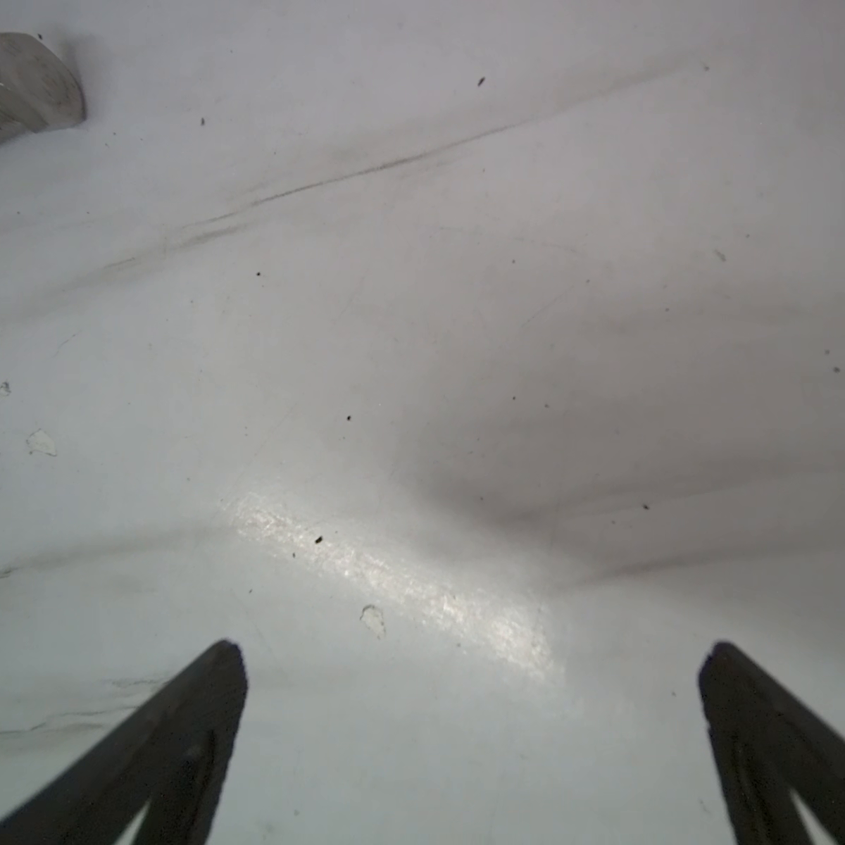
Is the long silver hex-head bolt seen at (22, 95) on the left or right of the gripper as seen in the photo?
left
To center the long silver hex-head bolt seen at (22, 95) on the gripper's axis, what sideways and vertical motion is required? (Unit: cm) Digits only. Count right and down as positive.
(-13.3, -10.1)
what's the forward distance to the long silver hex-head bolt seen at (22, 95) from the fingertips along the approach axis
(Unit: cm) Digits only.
10.6
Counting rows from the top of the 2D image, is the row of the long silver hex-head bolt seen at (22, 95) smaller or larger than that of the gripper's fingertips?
smaller
